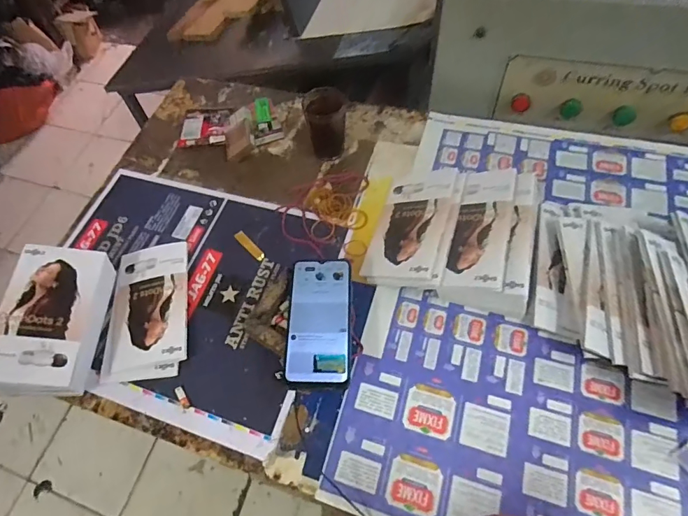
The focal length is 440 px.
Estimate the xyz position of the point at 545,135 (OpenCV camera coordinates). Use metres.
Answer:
(0.311, -0.191, 0.703)

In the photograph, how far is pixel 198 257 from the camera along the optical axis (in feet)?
2.036

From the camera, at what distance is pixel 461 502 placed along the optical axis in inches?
18.08

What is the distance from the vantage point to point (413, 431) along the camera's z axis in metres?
0.495

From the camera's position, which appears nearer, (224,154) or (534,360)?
(534,360)

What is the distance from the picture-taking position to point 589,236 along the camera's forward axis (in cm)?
56.6

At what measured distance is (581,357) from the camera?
1.704 ft

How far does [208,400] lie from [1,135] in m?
1.874

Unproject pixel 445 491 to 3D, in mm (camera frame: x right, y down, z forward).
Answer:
(105, 244, 466)

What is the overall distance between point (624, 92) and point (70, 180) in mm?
1833

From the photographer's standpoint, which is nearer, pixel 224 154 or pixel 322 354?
pixel 322 354

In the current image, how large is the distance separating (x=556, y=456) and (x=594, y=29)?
0.567 metres

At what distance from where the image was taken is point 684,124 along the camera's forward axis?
706mm

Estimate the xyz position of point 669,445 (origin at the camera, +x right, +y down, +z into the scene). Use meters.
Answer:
(0.338, 0.196, 0.481)

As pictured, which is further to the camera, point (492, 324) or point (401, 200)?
point (401, 200)

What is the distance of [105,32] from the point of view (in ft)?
7.252

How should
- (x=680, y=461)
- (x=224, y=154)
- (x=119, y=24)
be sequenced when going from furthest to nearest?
(x=119, y=24) → (x=224, y=154) → (x=680, y=461)

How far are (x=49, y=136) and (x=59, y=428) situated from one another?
4.173 feet

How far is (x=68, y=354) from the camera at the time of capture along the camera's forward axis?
0.493m

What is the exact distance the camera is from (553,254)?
57.2 centimetres

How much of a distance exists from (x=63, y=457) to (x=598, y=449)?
51.54 inches

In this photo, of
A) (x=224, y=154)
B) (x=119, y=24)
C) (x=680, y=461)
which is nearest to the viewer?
(x=680, y=461)

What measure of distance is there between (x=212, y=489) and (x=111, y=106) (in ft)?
5.622
